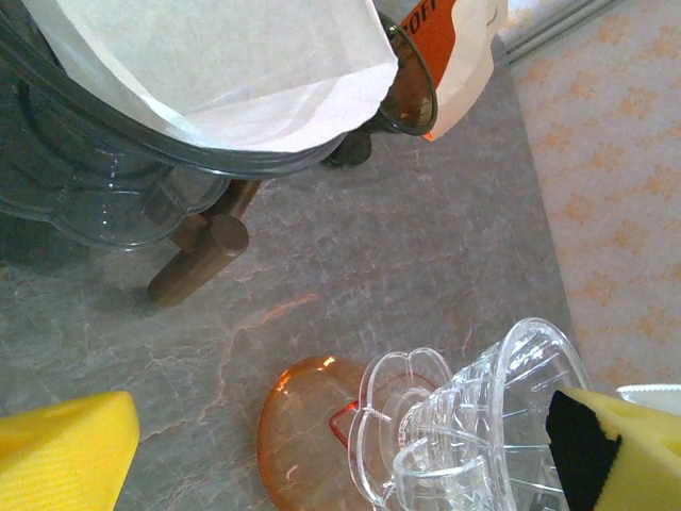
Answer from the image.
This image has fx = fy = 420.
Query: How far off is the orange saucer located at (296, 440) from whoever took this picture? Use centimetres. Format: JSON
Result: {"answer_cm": 27.5}
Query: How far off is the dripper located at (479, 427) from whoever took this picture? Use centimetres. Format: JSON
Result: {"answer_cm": 15.3}
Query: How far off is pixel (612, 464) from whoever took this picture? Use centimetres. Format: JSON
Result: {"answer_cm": 7.3}
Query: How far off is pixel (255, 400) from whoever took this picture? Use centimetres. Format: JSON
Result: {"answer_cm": 26.6}
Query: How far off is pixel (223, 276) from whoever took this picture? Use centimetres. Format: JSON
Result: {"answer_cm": 27.2}
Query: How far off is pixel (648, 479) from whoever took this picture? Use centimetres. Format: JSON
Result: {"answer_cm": 6.4}
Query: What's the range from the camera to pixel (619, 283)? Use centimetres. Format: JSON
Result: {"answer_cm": 67.6}
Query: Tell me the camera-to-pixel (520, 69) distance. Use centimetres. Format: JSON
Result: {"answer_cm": 82.7}
